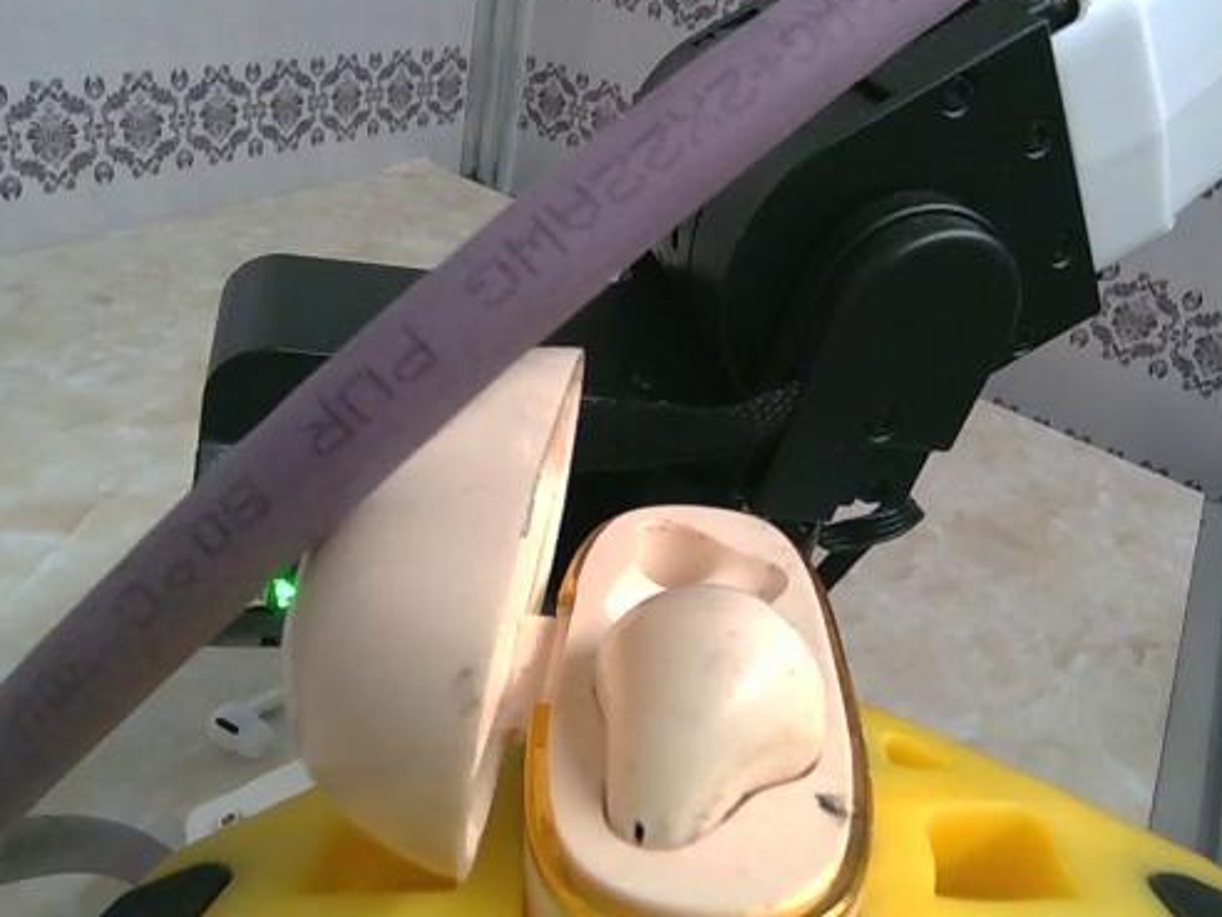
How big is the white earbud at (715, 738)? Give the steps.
True span ~ 1.4 cm
Edge pixels: (703, 584), (722, 822)
Apparent span = sqrt((722 - 703)**2 + (822 - 584)**2) = 239 px
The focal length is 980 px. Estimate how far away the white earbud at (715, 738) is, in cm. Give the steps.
Distance from the camera = focal length * true span / apparent span = 980 * 1.4 / 239 = 5.7 cm
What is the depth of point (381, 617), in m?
0.061
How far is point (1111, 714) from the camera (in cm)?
45.1
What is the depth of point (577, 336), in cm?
18.0
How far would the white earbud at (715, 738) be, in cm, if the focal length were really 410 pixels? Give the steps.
Distance from the camera = focal length * true span / apparent span = 410 * 1.4 / 239 = 2.4 cm
